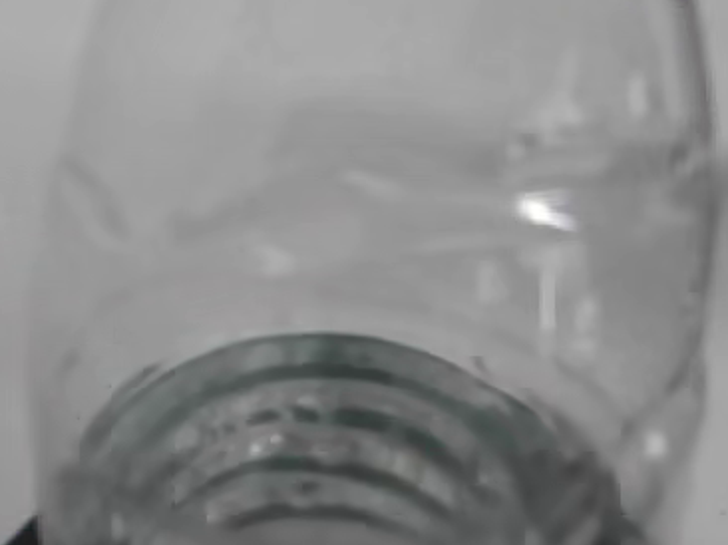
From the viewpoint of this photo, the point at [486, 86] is 17 in away.
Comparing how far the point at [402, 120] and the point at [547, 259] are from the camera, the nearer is the point at [547, 259].
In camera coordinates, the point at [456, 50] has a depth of 18 in.
